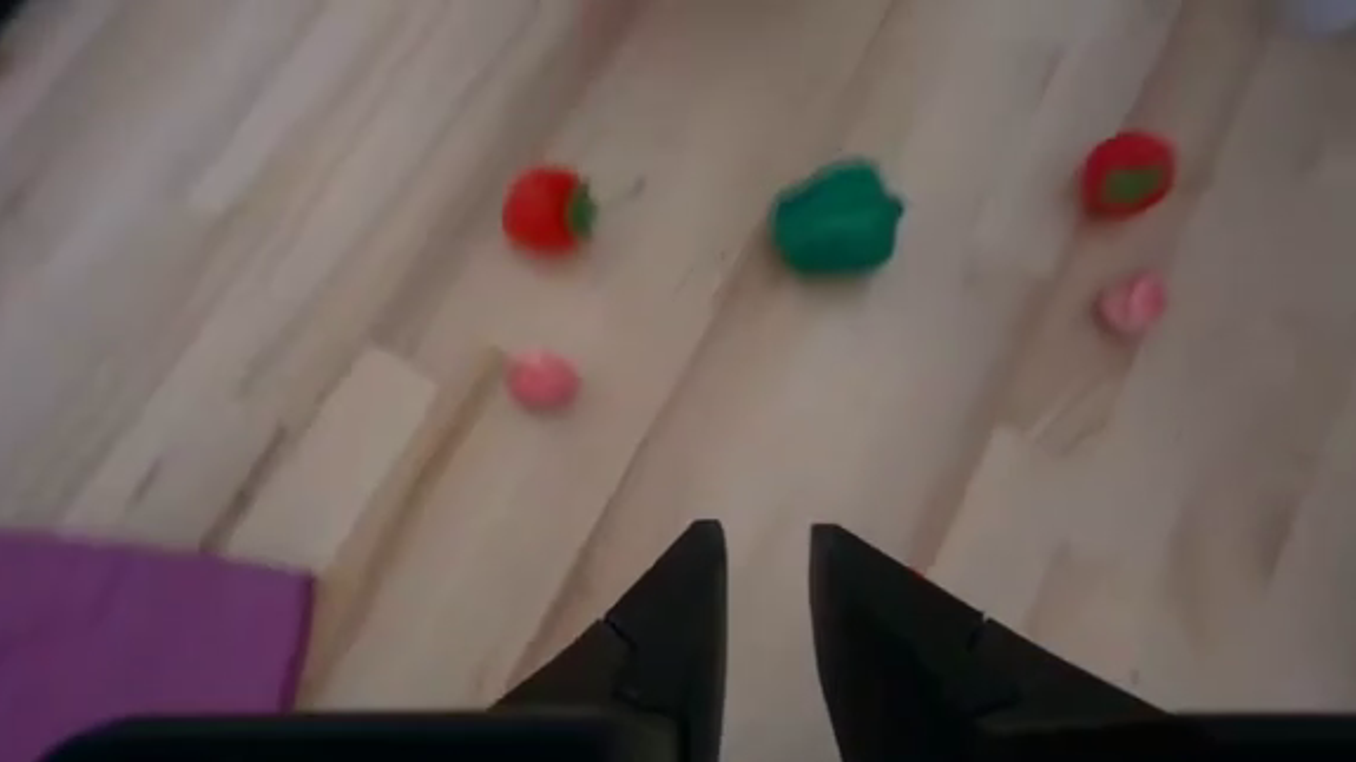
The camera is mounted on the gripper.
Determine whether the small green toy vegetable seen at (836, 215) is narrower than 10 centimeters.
yes
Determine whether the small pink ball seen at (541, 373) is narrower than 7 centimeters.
yes
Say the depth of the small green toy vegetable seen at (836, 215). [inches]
13.2 inches
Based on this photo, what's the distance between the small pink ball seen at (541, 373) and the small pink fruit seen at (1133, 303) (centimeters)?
27.6 centimeters
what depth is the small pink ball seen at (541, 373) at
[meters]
0.337 meters
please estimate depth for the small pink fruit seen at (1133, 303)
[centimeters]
35.5 centimeters
